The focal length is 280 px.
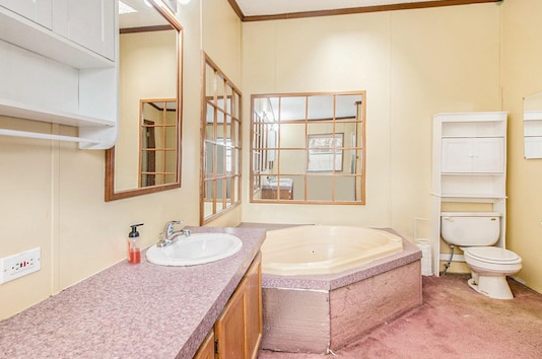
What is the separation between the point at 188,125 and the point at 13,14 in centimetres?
130

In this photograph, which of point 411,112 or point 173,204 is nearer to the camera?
point 173,204

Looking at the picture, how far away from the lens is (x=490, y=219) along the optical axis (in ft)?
9.91

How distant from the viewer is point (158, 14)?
5.07ft

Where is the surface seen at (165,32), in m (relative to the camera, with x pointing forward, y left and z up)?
(1.63, 0.62, 0.86)

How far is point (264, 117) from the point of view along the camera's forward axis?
144 inches

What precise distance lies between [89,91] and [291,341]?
1798mm

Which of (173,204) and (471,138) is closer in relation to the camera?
(173,204)

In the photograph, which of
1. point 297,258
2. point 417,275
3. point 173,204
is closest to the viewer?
point 173,204

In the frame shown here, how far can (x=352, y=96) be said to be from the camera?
3.38m

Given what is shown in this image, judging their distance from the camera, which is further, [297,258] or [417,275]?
[297,258]

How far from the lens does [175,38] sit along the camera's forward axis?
173 centimetres

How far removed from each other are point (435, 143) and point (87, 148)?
10.6ft

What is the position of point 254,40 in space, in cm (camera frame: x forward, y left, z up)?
(341, 21, 169)

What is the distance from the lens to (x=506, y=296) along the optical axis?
2.59 meters

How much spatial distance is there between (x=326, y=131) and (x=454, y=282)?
2.20 metres

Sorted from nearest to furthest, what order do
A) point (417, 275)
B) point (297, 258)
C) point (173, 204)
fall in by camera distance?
1. point (173, 204)
2. point (417, 275)
3. point (297, 258)

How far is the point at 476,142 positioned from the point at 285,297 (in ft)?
8.69

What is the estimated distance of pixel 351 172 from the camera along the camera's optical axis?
3.58 metres

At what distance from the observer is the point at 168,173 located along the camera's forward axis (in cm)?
169

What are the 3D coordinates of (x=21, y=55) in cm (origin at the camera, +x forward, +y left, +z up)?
(80, 75, 37)

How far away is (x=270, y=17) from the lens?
337 cm

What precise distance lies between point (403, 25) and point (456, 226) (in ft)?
7.49
